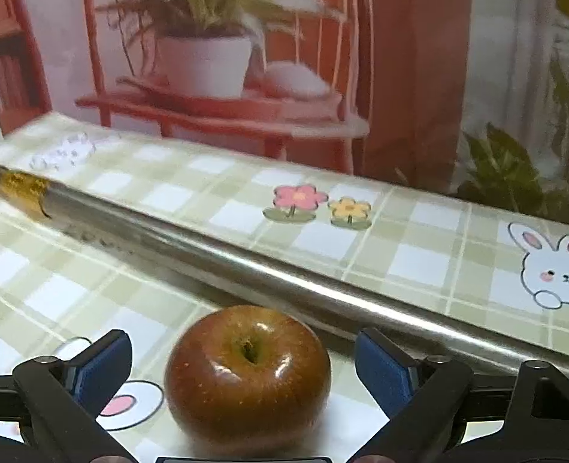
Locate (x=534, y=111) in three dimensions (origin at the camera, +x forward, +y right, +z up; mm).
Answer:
(438, 286, 134)

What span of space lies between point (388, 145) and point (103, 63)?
0.438 m

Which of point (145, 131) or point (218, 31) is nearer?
point (218, 31)

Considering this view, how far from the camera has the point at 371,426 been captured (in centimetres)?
19.1

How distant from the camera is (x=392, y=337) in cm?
20.9

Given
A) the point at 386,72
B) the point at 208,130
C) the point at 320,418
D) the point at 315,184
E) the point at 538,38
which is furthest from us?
the point at 208,130

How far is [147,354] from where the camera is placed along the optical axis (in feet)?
0.743

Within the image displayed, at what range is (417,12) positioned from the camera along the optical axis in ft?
1.412

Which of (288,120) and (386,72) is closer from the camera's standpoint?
(386,72)

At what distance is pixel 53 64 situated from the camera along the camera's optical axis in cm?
63.9

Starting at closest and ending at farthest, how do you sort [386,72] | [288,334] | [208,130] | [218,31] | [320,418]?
[288,334], [320,418], [386,72], [218,31], [208,130]

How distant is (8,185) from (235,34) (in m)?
0.326

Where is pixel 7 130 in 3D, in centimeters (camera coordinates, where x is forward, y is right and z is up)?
(76.4, -55.4, 20.6)

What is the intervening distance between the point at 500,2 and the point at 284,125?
31.3 centimetres

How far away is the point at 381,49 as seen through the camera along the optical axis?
47.2 cm

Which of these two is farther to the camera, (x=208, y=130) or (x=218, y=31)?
(x=208, y=130)

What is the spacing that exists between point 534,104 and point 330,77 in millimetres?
245

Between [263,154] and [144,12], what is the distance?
25.9 centimetres

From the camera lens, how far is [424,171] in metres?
0.543

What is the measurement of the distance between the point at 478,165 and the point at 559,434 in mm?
499

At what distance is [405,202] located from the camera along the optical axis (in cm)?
33.7

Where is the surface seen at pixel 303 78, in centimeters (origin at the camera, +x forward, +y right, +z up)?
(52.8, 2.5, 18.6)

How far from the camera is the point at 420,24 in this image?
437mm
